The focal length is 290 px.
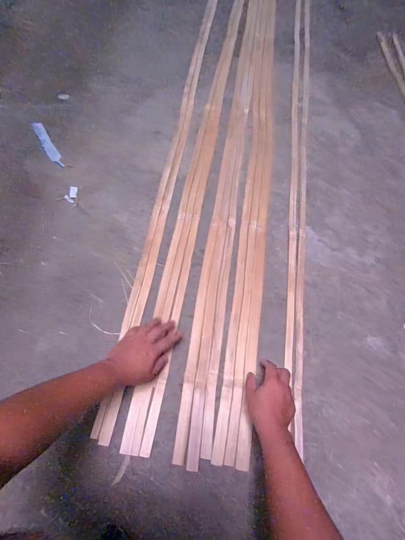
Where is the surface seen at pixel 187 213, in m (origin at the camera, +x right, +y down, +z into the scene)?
(-0.042, -0.147, 0.785)

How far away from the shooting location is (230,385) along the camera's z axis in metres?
0.591

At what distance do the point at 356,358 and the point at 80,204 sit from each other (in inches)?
30.86

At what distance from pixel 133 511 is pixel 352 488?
1.389 feet

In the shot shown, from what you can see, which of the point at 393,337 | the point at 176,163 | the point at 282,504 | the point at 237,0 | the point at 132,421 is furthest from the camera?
the point at 237,0

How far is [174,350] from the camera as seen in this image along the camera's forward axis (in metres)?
0.610

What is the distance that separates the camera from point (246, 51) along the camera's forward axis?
115.6 cm

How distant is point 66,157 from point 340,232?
2.656 feet

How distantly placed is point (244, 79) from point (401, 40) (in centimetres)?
67.3

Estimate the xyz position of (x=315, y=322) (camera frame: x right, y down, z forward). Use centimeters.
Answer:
(26.4, 12.8, 67.9)

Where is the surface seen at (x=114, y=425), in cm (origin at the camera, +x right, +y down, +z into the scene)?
(-17.4, 30.9, 53.5)

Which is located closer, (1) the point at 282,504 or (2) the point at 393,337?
(1) the point at 282,504

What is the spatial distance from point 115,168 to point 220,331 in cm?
57.7

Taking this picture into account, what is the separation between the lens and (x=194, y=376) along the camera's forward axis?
0.592 m

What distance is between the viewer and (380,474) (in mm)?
555

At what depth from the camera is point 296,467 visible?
0.422 meters

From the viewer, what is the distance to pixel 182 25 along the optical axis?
116.7cm

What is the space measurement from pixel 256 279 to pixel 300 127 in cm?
56.3

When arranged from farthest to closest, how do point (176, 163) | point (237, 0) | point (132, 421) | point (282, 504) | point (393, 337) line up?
point (237, 0) > point (176, 163) > point (393, 337) > point (132, 421) > point (282, 504)

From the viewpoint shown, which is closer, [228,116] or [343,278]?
[343,278]

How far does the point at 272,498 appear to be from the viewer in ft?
1.299

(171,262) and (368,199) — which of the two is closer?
(171,262)

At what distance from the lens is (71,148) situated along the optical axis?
893mm
